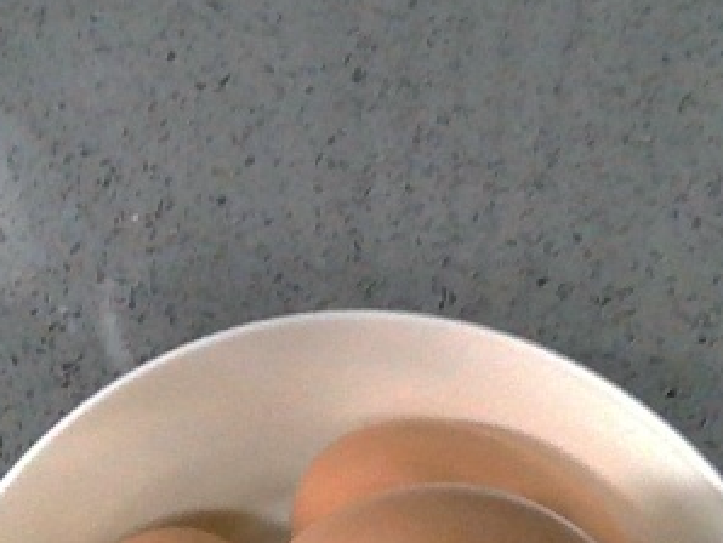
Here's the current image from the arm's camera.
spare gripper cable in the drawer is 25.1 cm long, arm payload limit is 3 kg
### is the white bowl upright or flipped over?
It's upright, with its open side facing up.

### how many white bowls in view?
There is one white bowl, partly cut off by the bottom of the frame.

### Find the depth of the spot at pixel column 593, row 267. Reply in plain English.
Maybe 213 mm.

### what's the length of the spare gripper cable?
25.1 cm

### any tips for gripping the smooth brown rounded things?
Use a soft, low-force grip and lift slowly, since they look like eggs and could crack.

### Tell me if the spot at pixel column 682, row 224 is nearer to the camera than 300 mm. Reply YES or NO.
YES

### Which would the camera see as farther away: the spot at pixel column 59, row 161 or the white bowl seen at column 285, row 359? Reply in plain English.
That's the spot at pixel column 59, row 161.

